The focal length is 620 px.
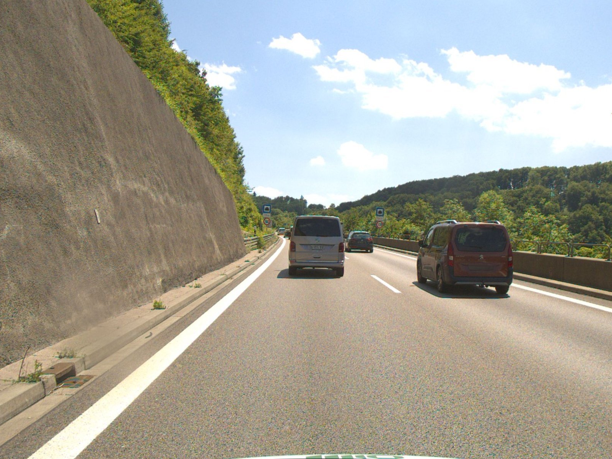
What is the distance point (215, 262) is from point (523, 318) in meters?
11.7

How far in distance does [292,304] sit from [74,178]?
495 centimetres

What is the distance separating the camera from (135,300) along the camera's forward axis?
35.3 feet

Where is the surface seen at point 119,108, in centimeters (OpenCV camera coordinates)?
(-392, -243, 1310)

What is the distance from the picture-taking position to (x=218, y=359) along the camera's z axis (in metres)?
7.26

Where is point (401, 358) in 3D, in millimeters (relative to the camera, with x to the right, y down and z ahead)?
(1154, 1475, 7401)

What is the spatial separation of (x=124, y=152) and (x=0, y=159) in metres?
5.58

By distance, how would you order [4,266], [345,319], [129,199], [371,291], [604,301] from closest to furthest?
1. [4,266]
2. [345,319]
3. [129,199]
4. [604,301]
5. [371,291]

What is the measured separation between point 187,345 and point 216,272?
37.0ft

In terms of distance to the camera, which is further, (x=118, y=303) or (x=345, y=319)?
(x=345, y=319)

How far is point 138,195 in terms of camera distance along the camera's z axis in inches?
508

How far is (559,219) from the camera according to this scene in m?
40.4

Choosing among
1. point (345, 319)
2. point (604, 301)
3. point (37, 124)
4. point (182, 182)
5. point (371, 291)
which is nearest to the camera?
point (37, 124)

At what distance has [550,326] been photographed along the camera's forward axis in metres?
10.3

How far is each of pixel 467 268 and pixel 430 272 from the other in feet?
9.41

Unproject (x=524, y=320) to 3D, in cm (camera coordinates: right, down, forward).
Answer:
(389, 154, 1088)

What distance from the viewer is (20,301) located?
6732 mm

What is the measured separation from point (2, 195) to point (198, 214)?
42.3ft

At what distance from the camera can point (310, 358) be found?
23.8 feet

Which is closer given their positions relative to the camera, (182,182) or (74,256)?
(74,256)

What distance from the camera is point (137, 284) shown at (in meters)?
11.3

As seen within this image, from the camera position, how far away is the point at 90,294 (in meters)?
8.87

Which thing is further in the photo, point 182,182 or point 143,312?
point 182,182
